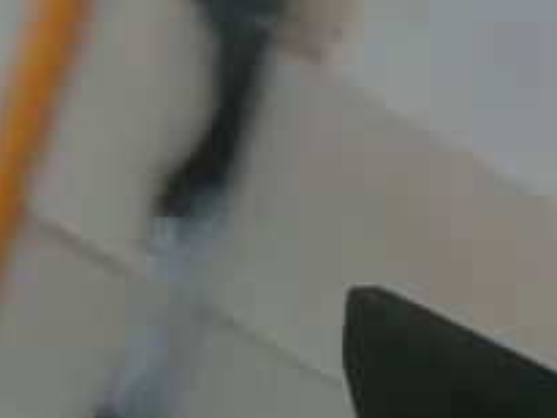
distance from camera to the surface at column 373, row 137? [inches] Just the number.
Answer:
5.7
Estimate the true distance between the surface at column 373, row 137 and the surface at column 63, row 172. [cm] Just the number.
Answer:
5.0
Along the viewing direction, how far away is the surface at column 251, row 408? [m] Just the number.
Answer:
0.154
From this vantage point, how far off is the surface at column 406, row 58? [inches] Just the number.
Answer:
5.6
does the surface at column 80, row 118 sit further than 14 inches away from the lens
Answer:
no
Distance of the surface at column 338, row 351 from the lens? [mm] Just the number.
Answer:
153
